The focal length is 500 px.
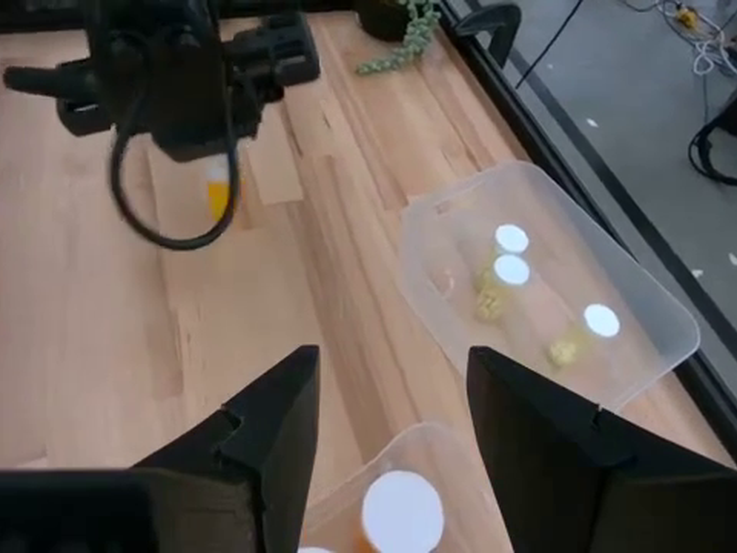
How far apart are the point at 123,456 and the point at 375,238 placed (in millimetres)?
264

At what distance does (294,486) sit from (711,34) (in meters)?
3.337

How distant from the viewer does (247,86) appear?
0.325 meters

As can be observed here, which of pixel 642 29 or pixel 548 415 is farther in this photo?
pixel 642 29

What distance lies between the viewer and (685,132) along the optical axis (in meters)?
2.092

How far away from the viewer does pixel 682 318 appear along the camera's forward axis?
0.357 metres

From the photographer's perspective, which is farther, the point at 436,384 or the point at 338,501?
the point at 436,384

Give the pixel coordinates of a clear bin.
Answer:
[633, 292]

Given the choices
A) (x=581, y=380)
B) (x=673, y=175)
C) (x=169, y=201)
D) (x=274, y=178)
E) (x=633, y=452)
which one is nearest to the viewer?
(x=633, y=452)

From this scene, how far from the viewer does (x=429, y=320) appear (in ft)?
1.356

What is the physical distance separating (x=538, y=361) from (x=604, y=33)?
8.628 feet

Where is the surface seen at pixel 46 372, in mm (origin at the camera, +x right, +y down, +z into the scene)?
(-231, 69, 349)

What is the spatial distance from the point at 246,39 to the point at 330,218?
0.176 metres

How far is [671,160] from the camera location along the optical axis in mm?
1974

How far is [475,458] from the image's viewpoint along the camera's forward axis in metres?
0.361

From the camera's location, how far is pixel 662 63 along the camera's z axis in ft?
7.805

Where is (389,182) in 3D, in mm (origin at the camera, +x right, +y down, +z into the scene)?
(20, -94, 499)

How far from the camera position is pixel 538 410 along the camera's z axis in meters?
0.076
